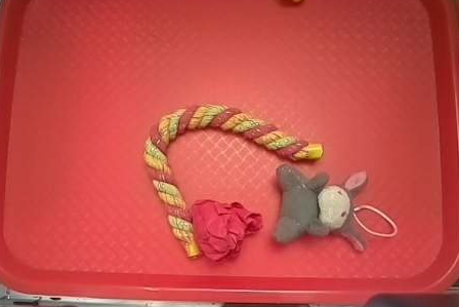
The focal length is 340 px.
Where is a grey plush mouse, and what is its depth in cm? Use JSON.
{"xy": [315, 208], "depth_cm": 25.6}
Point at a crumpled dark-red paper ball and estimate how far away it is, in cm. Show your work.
Location: (223, 228)
Edge pixels: (194, 233), (261, 221)
Size in pixels = √((261 - 194)² + (233 - 221)²) = 68 px
Physical size ≈ 5.3 cm
Depth = focal length · physical size / size in pixels = 340 · 5.3 / 68 = 26.5 cm
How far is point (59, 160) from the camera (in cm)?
29.1
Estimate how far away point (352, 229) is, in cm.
26.8
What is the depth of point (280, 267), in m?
0.281
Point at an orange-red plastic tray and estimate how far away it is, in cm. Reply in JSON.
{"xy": [112, 88], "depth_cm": 29.4}
